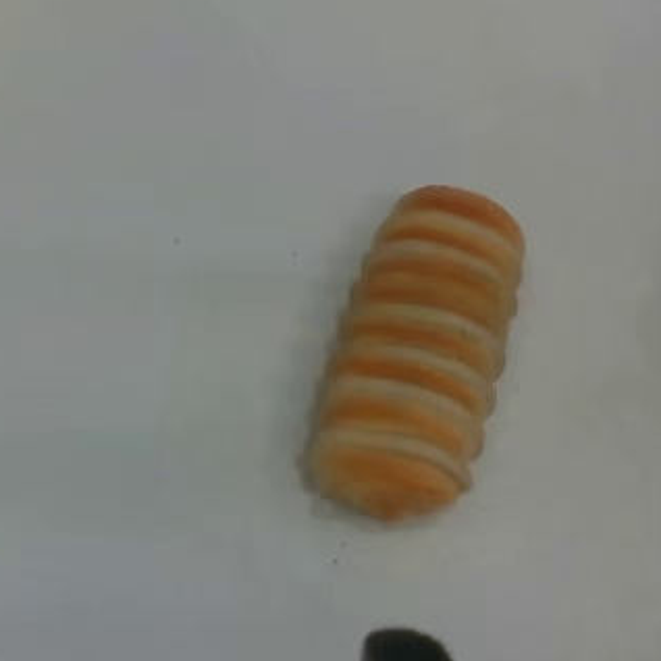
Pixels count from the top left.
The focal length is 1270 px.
The camera sees the bread at a depth of 48.6 cm.
The physical width of the bread comes out to 6.6 cm.
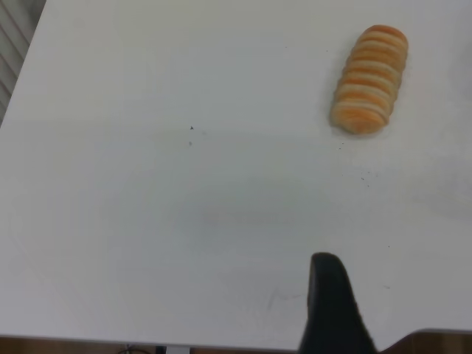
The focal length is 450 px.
The camera sees the bread at a depth of 49.6 cm.
